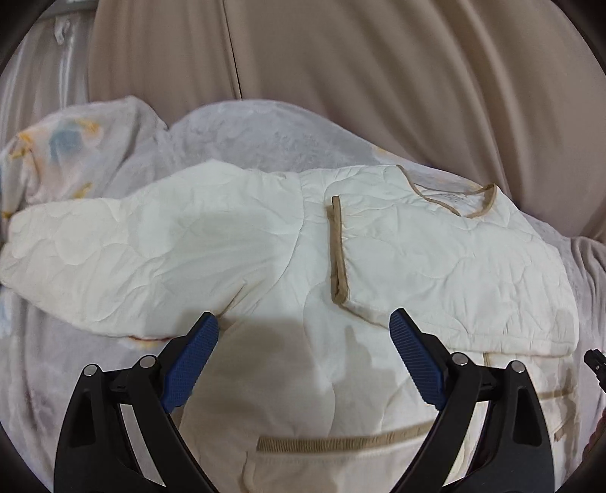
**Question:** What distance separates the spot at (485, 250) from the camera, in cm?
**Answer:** Approximately 23.9 cm.

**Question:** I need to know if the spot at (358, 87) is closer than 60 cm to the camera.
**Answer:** Yes.

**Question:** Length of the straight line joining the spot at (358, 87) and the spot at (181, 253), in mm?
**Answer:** Approximately 348 mm.

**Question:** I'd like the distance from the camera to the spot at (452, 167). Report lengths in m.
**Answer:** Approximately 0.364 m.

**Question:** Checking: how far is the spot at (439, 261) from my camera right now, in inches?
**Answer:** Approximately 8.8 in.

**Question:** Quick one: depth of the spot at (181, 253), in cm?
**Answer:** Approximately 18.0 cm.

